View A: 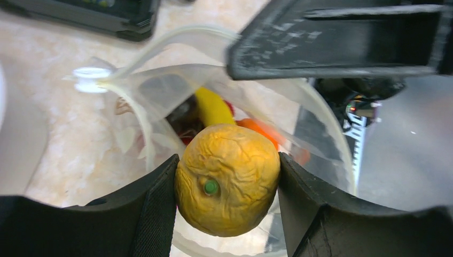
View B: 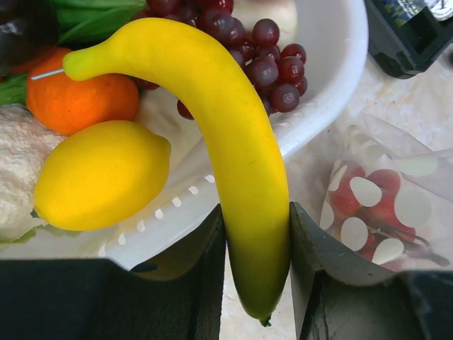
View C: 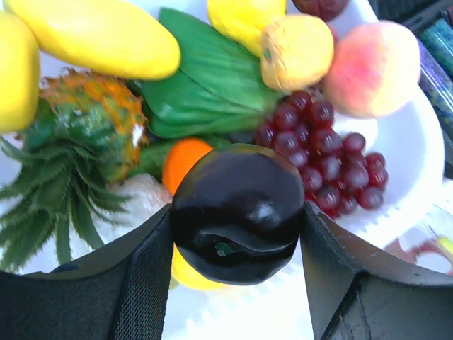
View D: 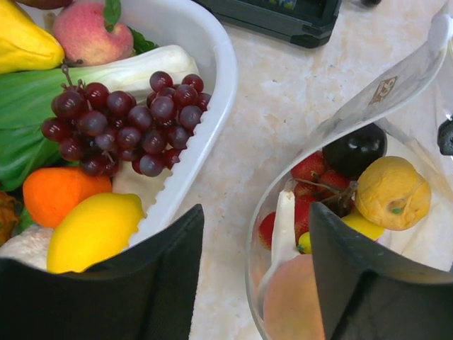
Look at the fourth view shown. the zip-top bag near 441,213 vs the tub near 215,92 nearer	the tub
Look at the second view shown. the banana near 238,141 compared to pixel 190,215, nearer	the banana near 238,141
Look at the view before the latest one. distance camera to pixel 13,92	173 mm
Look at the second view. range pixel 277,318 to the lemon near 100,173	259 mm
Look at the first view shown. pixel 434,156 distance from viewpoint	450 mm
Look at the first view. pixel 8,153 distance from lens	270 mm
